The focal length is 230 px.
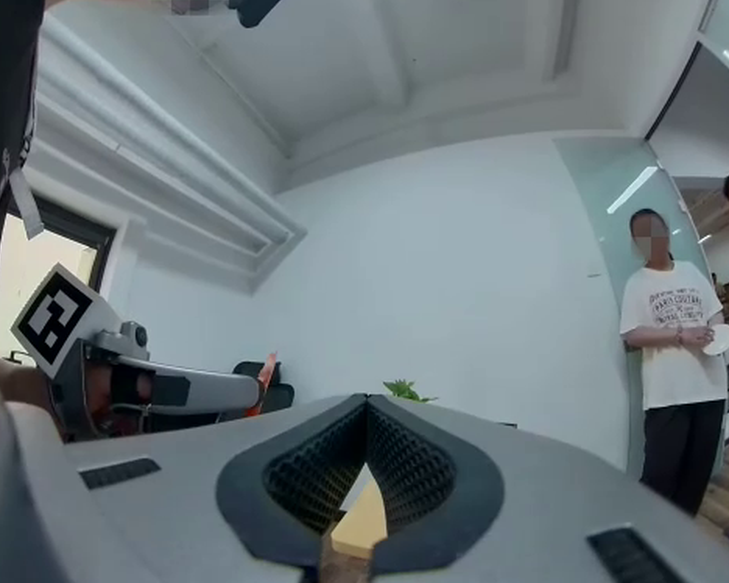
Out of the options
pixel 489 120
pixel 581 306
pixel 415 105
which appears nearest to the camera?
pixel 581 306

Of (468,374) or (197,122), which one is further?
(197,122)

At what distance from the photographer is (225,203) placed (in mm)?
1352

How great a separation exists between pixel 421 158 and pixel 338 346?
4.689 ft

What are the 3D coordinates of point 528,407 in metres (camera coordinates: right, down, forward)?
(0.832, 0.601, 0.976)

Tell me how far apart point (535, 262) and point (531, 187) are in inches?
19.96

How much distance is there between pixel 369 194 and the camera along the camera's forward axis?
1.608 m

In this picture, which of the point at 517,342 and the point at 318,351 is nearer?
the point at 517,342

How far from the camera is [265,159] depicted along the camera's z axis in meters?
2.001

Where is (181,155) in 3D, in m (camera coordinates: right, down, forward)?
(-1.024, -0.745, 1.006)

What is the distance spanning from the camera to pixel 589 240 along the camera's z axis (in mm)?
1007

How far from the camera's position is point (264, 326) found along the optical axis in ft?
5.550

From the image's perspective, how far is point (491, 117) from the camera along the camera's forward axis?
5.072ft

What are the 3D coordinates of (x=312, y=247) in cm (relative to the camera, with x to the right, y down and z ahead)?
(-38.5, -32.5, 168.9)

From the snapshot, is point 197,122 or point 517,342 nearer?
point 517,342

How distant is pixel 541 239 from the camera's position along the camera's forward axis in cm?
112.3

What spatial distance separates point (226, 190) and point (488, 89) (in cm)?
234.0

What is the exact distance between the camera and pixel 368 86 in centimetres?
173.9

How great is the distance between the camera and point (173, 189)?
1174mm

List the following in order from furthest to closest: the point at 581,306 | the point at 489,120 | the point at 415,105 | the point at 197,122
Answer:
the point at 415,105, the point at 489,120, the point at 197,122, the point at 581,306

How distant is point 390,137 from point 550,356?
6.681 feet

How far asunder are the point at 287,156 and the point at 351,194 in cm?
116.0

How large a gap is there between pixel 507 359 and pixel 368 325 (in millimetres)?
797
